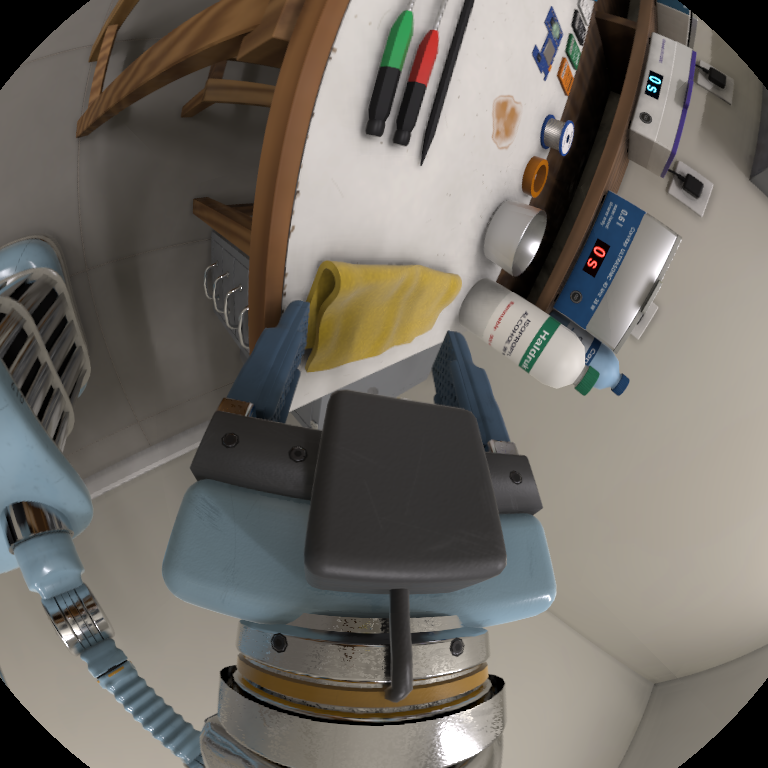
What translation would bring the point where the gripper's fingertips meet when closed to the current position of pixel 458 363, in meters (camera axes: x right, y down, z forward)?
(0.039, 0.016, -0.025)

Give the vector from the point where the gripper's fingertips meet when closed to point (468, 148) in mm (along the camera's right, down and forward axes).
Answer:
(68, -150, 5)

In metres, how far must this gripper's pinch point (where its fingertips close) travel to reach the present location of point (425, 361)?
0.61

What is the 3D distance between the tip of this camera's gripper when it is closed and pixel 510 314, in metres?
0.21

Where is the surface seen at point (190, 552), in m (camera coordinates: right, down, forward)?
(-0.038, 0.033, 0.042)

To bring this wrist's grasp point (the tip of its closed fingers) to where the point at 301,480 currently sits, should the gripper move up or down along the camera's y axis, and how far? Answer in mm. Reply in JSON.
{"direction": "down", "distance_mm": 48}

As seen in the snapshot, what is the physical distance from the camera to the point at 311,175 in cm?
10.9

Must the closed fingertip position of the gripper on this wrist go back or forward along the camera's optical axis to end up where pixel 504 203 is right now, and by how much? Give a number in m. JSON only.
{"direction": "forward", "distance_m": 0.085}

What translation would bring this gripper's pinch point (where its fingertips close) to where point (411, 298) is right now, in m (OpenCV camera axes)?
(0.027, -0.042, 0.067)

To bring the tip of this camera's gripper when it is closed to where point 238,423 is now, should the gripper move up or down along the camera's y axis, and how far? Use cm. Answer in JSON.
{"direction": "down", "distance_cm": 3.6}

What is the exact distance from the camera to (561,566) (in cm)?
71.7

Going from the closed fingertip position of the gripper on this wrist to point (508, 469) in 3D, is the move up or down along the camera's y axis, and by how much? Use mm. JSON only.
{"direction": "down", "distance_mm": 51}

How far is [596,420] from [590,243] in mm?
440

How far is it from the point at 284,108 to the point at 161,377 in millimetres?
1045

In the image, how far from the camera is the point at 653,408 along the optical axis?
438 millimetres

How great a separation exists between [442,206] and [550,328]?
7.01 inches

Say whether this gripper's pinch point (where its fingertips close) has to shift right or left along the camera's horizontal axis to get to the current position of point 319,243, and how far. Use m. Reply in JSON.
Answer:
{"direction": "left", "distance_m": 0.030}

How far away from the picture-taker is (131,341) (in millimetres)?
656

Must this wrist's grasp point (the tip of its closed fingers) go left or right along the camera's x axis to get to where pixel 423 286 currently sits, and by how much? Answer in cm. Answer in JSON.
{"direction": "right", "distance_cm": 3.6}

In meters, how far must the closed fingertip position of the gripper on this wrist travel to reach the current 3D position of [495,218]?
0.20
